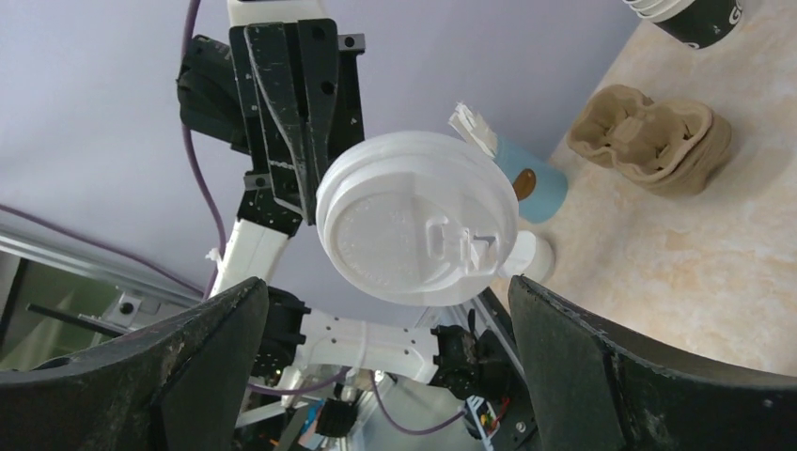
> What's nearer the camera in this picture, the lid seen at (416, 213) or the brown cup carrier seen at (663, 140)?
The lid.
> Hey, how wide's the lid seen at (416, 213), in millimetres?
81 millimetres.
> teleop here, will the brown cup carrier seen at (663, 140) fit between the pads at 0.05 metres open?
No.
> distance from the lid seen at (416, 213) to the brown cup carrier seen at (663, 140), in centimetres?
49.6 centimetres.
